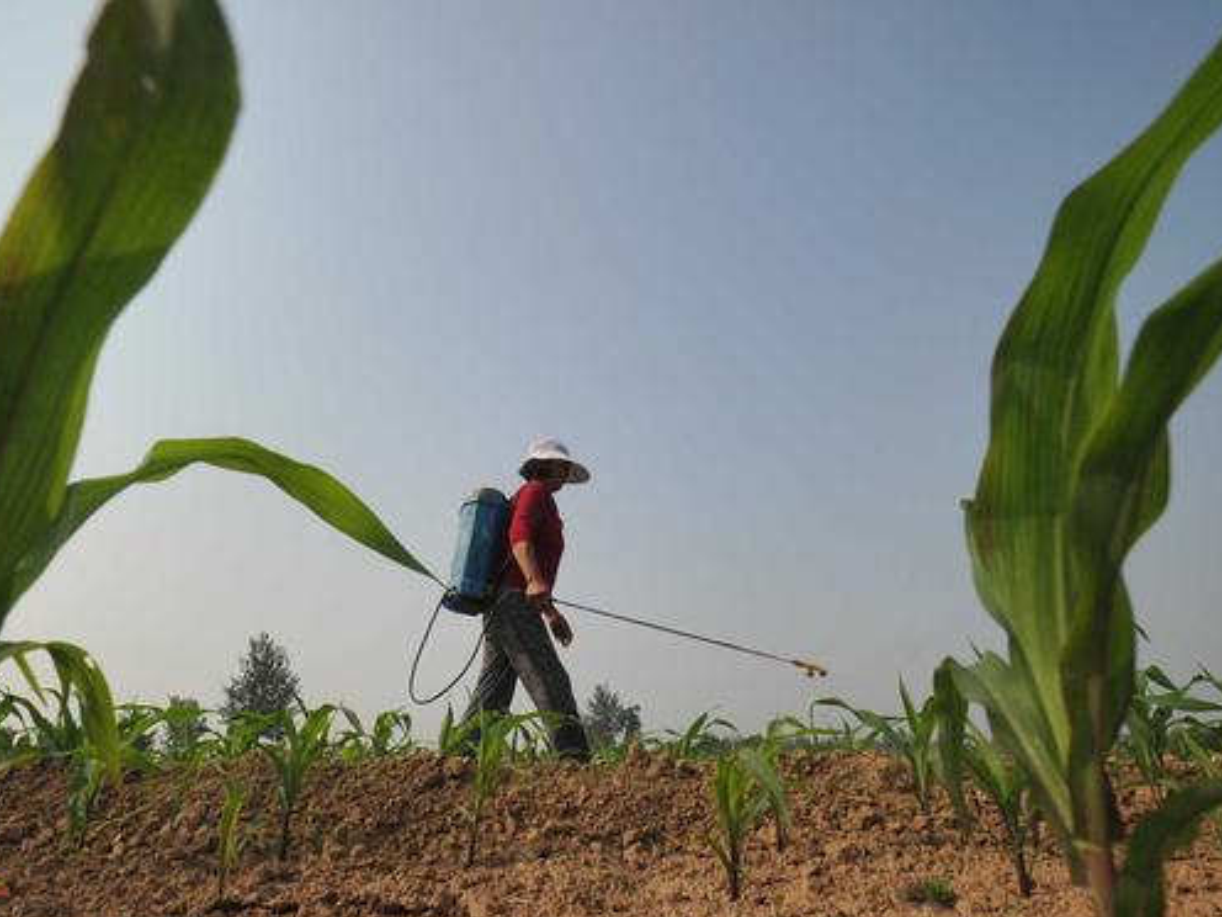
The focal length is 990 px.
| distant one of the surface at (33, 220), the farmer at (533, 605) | farmer at (533, 605) |
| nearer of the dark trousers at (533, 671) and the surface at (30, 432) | surface at (30, 432) |
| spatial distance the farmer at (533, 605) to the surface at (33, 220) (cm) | 354 |
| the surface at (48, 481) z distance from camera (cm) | 155 |
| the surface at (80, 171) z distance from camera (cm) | 144 |
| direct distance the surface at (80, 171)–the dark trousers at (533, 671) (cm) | 352 |
